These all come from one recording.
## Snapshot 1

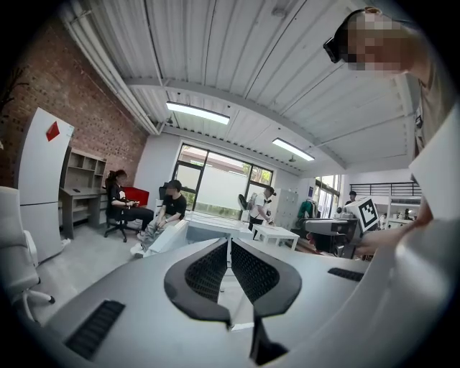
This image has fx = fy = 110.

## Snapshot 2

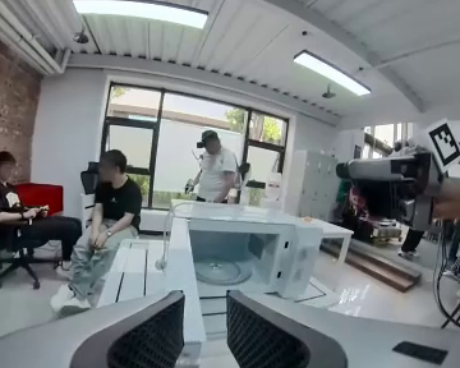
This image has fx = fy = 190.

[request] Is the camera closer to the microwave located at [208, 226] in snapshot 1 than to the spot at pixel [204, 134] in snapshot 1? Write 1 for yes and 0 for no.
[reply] 1
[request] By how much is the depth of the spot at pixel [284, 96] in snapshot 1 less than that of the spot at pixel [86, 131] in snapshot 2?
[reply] 125 centimetres
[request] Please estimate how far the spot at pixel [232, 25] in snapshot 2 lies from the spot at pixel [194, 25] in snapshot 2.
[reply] 65 centimetres
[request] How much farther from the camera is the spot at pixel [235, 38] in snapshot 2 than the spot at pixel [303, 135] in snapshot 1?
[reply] 30 centimetres
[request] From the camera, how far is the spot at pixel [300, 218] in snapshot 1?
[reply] 410 centimetres
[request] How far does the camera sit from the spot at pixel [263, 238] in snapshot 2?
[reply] 66 centimetres
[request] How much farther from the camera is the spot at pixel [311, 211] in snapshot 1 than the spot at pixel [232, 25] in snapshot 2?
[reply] 191 centimetres
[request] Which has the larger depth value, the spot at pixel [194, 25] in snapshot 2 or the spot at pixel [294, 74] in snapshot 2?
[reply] the spot at pixel [294, 74] in snapshot 2
